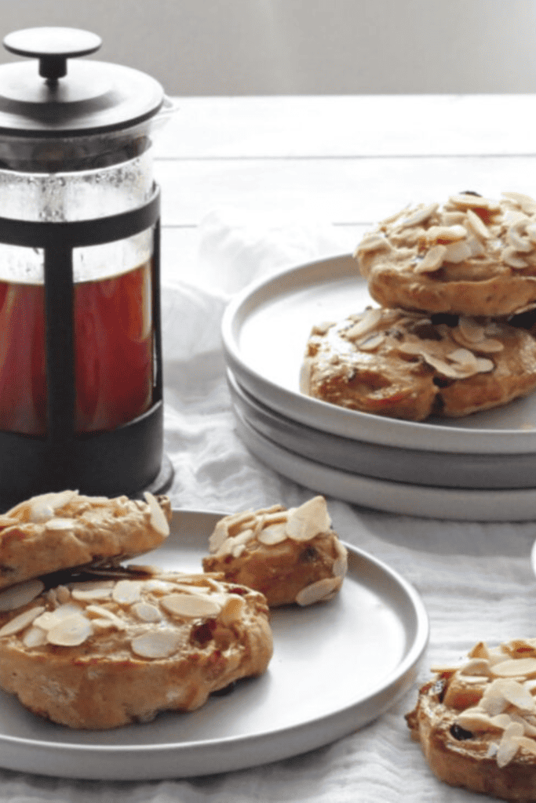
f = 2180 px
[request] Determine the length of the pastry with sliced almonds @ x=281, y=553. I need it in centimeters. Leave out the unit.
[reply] 5.2
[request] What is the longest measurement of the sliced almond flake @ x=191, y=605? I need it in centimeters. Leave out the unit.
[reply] 2.1
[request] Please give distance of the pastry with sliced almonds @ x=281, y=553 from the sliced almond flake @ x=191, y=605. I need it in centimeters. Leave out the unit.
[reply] 7.0
